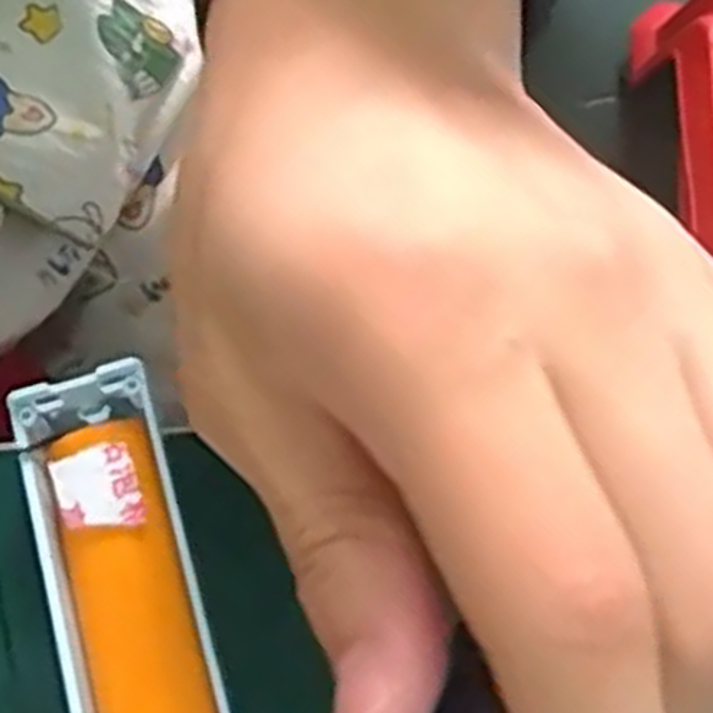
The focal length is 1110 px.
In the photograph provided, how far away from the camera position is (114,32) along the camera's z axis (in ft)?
1.214

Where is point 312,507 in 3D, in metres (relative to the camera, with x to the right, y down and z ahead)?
(-0.006, 0.020, 0.157)

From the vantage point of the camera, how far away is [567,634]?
0.416 ft

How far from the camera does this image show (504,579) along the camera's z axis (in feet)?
0.427

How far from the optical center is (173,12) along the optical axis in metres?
0.395

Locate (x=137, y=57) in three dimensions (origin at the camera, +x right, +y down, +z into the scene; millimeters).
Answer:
(-78, -107, 385)

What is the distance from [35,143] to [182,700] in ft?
0.744

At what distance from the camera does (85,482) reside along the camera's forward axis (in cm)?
20.5

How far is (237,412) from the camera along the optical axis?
163 millimetres

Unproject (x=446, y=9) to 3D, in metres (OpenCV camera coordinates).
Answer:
(0.016, -0.064, 0.200)

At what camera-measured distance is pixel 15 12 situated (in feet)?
1.263

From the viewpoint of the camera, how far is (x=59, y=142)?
1.211 feet

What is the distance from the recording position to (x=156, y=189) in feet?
1.335
